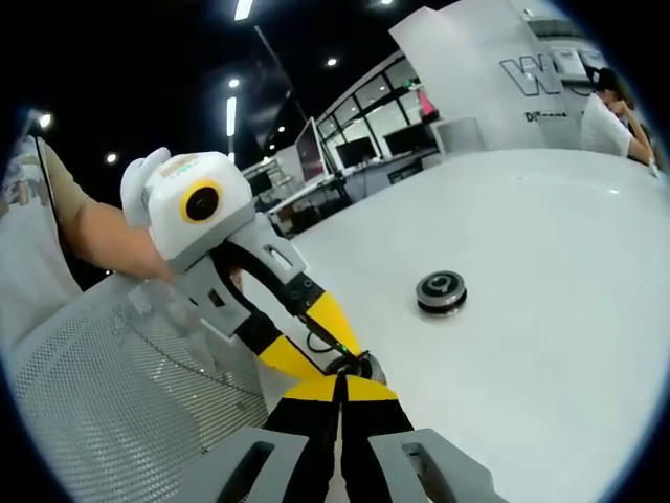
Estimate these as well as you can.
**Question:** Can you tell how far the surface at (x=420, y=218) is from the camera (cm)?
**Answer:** 36.2 cm.

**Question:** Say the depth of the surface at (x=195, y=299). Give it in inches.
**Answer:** 4.8 in, roughly.

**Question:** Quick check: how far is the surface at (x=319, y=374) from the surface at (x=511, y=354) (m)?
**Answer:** 0.121 m or so.

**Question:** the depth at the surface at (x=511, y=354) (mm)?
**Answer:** It's about 100 mm away.

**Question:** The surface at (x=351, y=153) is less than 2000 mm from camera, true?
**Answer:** No.

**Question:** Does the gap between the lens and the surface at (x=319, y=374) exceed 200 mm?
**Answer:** No.

